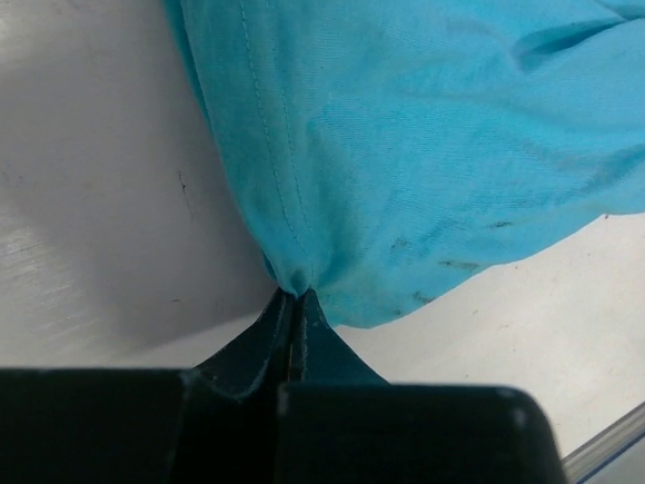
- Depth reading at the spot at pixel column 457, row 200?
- About 0.161 m
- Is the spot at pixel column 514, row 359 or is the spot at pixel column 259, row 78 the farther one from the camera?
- The spot at pixel column 514, row 359
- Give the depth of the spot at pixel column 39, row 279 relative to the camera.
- About 0.110 m
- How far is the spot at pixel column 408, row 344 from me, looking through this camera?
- About 0.198 m
